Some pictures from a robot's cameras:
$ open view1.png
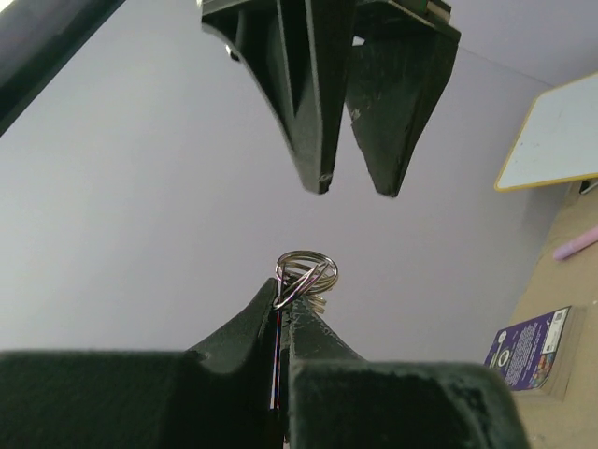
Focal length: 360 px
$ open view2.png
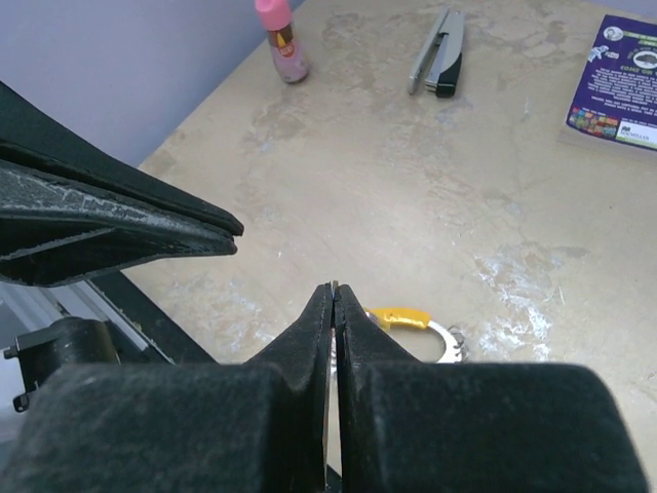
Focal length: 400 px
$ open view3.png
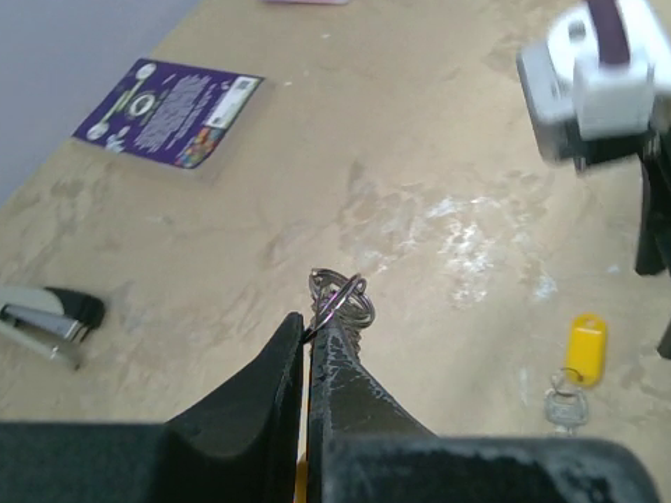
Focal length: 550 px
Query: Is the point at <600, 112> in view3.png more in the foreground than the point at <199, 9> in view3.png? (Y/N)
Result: Y
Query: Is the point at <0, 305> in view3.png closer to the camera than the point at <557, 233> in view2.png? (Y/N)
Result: N
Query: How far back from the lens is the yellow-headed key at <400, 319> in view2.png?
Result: approx. 42.8cm
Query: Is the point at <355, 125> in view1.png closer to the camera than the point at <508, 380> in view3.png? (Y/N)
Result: Y
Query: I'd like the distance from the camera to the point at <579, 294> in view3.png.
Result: approx. 37.0cm
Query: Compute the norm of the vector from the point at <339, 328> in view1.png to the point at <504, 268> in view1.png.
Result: approx. 35.6cm
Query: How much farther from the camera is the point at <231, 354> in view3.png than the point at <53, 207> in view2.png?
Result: 33.5cm
